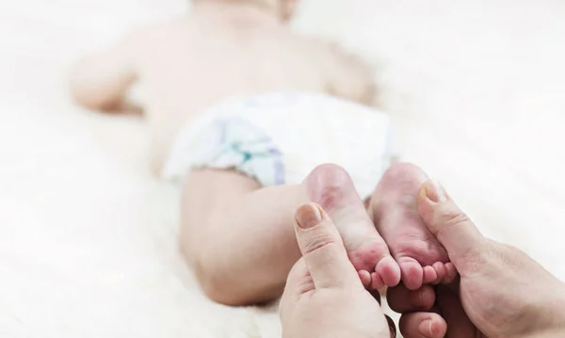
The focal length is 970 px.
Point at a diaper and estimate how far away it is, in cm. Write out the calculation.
Position in the image: (285, 140)
Edge pixels: (176, 140), (391, 138)
Apparent size = sqrt((391 - 176)^2 + (140 - 138)^2) = 215 px
Actual size: about 21.0 cm
Depth = focal length * actual size / apparent size = 970 * 21.0 / 215 = 94.7 cm
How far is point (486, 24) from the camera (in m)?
1.25
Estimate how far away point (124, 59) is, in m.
1.18
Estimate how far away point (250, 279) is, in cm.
81.0
